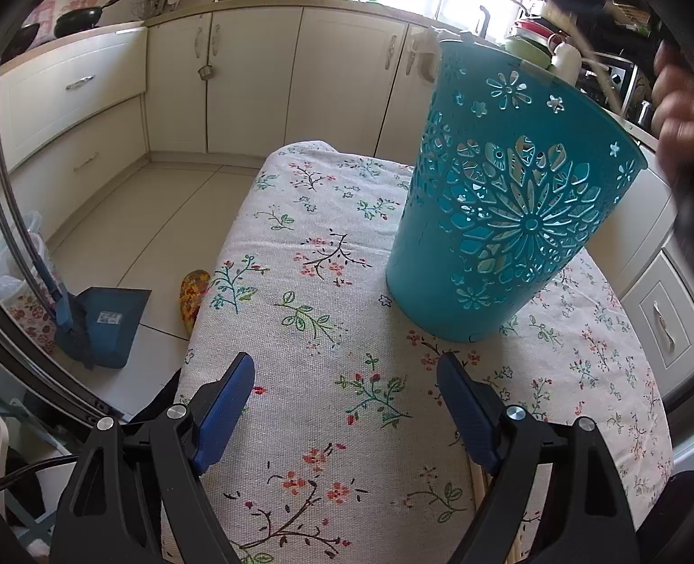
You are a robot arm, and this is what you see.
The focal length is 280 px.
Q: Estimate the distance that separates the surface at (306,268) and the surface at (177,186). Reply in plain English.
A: About 42.8in apart.
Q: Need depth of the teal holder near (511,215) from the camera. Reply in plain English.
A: Somewhere near 3.8in.
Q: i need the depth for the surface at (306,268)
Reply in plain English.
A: Approximately 7.2in.
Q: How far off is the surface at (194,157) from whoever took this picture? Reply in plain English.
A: The surface at (194,157) sits about 41.1in away.
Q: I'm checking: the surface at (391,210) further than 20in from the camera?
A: No
